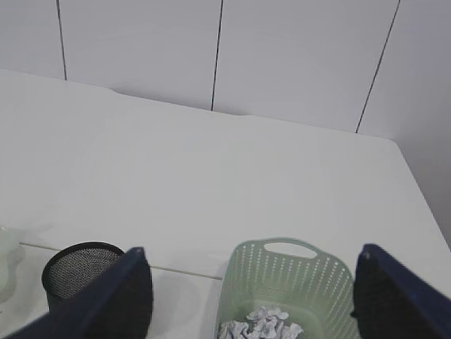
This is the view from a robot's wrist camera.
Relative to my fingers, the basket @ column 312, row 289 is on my right.
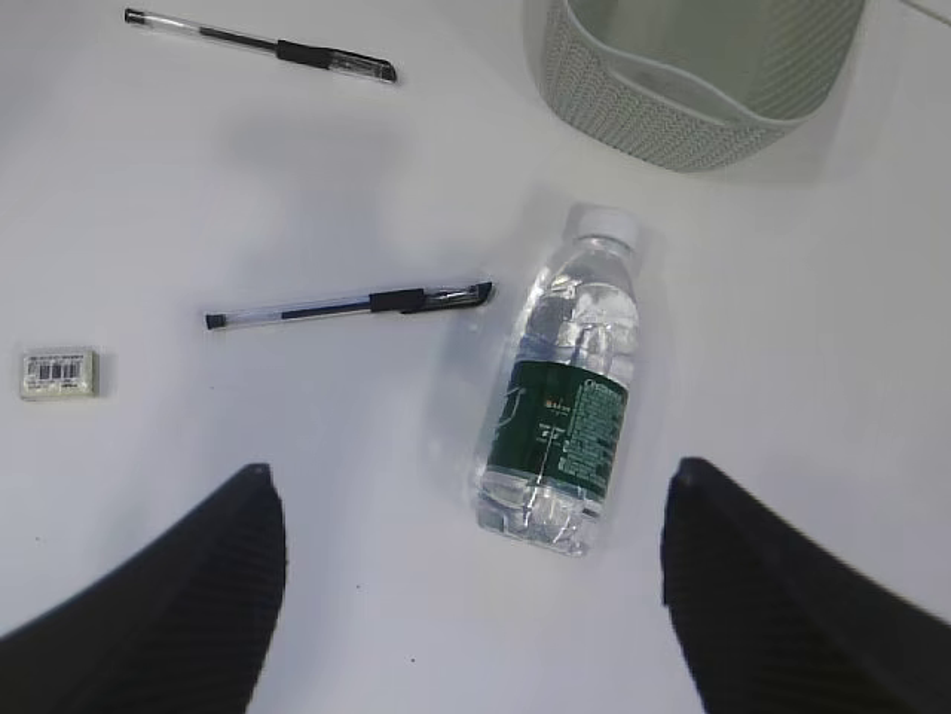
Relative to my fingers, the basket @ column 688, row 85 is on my right.
